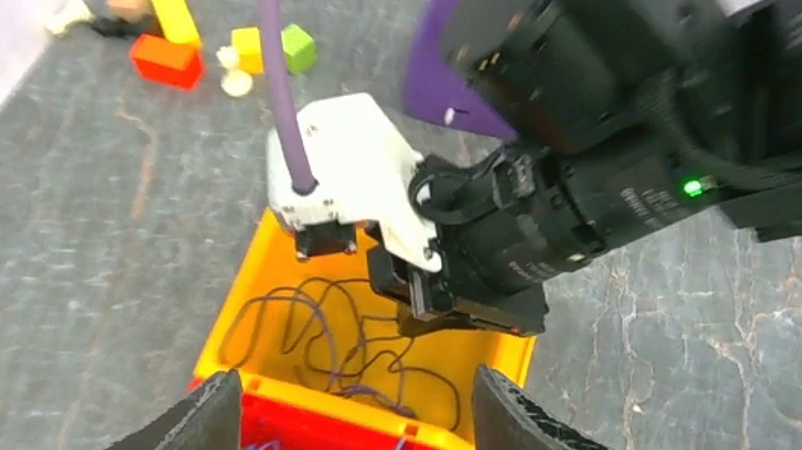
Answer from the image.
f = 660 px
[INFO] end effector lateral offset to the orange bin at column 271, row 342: Left: 5.8 centimeters
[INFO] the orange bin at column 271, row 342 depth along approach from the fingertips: 17.5 centimeters
